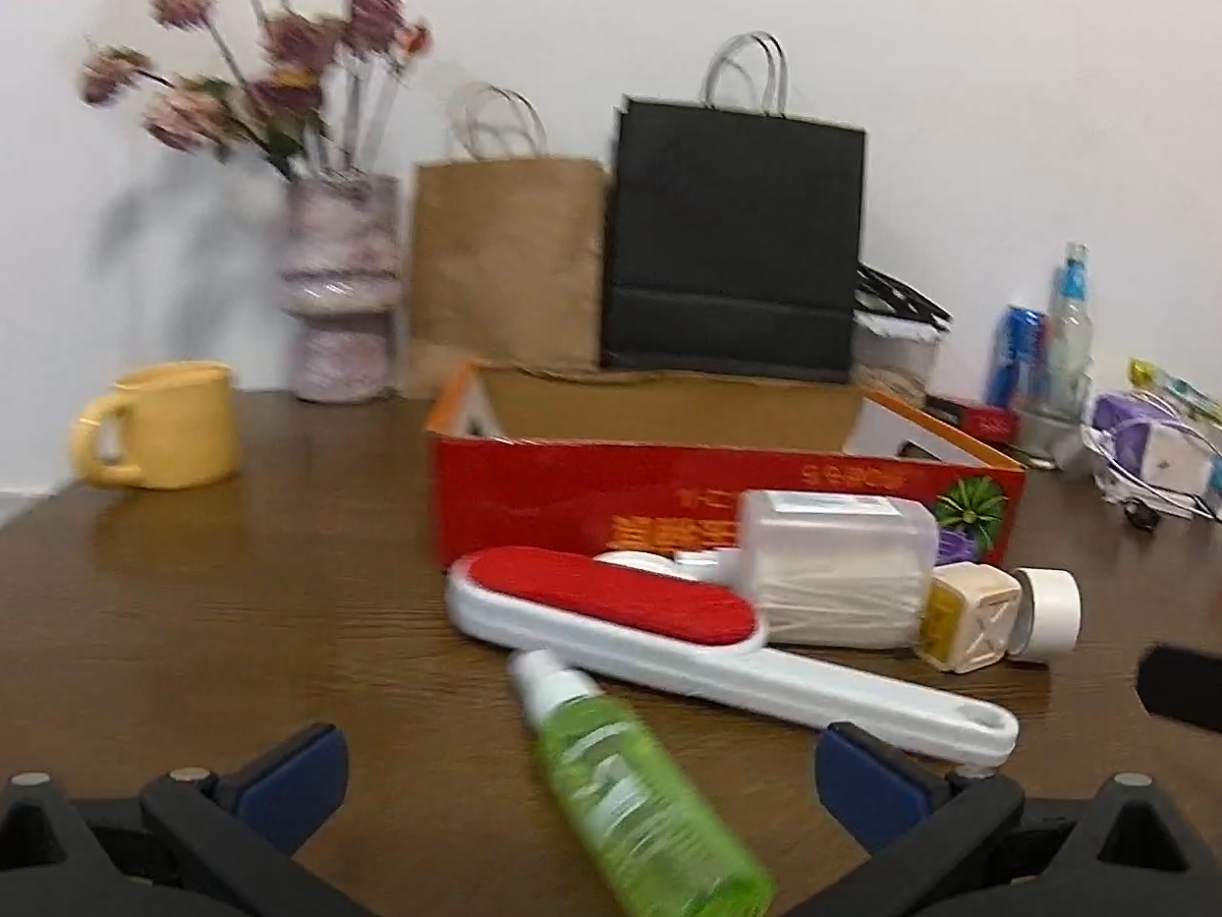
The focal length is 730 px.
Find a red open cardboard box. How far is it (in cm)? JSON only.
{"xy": [686, 502], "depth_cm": 35.4}
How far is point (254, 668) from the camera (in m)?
0.28
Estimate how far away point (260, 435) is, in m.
0.60
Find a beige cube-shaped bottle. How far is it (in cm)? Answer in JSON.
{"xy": [975, 620], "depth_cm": 28.5}
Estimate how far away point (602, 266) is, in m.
0.70
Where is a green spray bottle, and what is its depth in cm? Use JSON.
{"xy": [637, 807], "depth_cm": 17.9}
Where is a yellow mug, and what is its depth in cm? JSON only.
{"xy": [160, 424], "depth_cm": 44.0}
